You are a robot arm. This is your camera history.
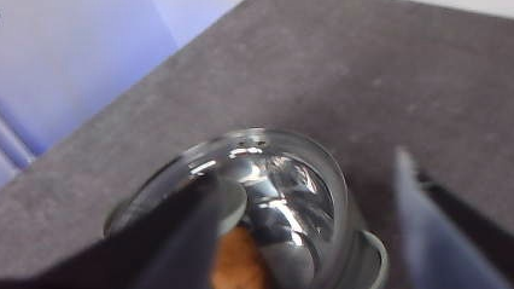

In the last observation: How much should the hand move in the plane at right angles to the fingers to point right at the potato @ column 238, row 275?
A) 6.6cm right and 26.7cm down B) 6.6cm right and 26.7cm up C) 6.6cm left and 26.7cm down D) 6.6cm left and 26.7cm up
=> C)
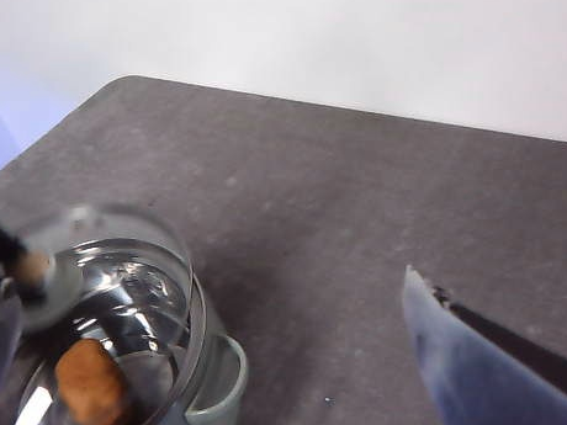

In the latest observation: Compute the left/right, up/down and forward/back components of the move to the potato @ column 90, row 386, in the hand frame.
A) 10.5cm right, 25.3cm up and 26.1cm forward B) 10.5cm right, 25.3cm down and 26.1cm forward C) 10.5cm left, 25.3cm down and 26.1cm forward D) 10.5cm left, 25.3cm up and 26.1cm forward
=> C)
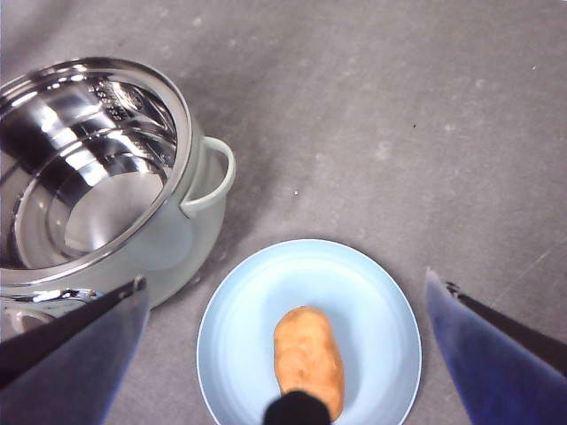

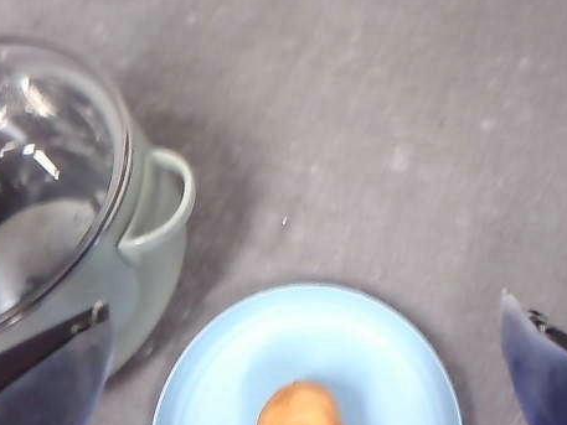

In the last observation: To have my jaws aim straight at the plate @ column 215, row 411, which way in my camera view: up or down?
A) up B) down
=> B)
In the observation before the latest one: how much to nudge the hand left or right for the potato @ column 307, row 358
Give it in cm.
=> 1.4cm right.
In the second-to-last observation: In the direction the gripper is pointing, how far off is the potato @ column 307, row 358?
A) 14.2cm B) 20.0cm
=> A)
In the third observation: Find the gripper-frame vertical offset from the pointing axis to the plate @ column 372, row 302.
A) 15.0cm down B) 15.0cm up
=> A)
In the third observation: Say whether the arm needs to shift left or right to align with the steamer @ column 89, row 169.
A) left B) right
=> A)
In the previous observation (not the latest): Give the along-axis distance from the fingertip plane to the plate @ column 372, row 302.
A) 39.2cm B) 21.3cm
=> B)
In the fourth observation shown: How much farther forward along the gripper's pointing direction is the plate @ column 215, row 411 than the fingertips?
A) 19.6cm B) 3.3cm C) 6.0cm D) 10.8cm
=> A)
